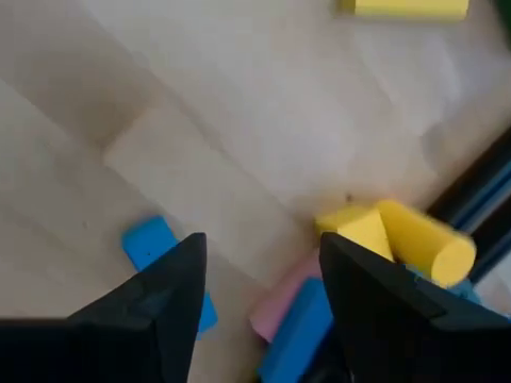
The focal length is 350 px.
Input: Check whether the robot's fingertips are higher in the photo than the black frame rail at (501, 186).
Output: No.
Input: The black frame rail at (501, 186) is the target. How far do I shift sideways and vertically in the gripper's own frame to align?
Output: Move the gripper 18.1 centimeters to the right and 2.8 centimeters down.
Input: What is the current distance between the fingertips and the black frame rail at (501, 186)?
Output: I'd put it at 22.7 centimeters.
